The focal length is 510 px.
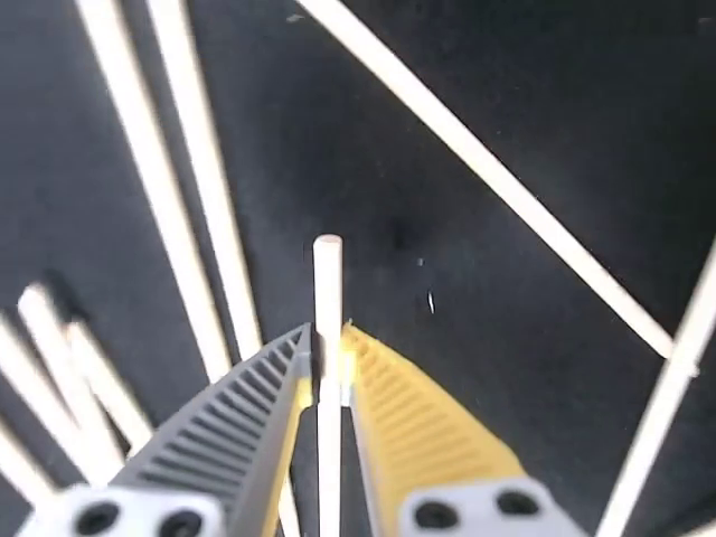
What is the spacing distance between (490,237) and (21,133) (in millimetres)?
124

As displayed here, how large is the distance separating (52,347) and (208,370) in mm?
48

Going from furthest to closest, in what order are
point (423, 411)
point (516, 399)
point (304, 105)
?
point (516, 399) > point (304, 105) > point (423, 411)

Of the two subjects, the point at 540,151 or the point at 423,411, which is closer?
the point at 423,411

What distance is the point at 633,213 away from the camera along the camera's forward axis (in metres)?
0.134

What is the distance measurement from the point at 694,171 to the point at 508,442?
9.8cm

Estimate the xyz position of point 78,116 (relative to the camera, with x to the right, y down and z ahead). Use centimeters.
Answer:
(-6.6, -3.6, 12.6)

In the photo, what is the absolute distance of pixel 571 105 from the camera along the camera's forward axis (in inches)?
4.83

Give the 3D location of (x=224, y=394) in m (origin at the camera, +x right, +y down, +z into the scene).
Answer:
(-0.024, 0.027, 0.103)

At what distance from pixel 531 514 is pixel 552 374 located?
9.0cm

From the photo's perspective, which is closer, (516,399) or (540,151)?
(540,151)

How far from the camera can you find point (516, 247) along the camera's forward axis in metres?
0.139

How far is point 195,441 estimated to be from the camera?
0.090 metres

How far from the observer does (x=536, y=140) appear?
0.415 ft

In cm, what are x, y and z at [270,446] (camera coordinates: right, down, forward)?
(-1.4, 3.4, 9.2)

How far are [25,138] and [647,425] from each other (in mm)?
200

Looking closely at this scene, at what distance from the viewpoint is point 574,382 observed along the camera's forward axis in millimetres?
158

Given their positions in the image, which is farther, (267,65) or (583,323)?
(583,323)

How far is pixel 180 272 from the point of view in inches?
5.69

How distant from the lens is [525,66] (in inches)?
4.69

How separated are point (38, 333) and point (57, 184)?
5.0 centimetres

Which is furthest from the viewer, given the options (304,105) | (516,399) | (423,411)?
(516,399)

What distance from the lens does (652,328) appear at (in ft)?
0.489
